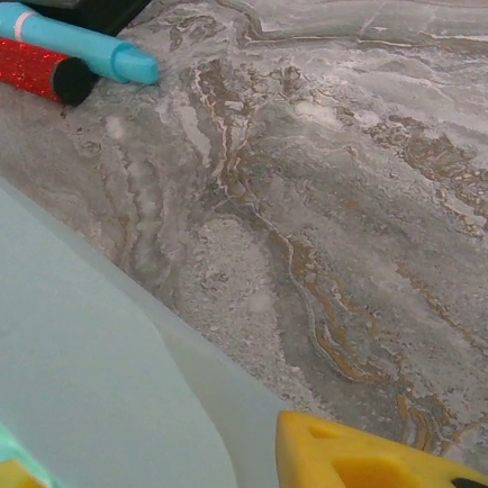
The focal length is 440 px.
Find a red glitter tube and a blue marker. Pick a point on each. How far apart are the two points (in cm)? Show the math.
Red glitter tube: pixel (8, 61), depth ≈ 38.7 cm
Blue marker: pixel (75, 45), depth ≈ 36.9 cm
Gap across the image ≈ 6.6 cm
Depth gap = 38.7 - 36.9 = 1.8 cm
Total distance = √(gap across the image² + depth gap²) = √(6.6² + 1.8²) = 6.8 cm
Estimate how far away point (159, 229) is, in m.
0.274
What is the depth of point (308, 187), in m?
0.254
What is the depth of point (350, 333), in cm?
20.4
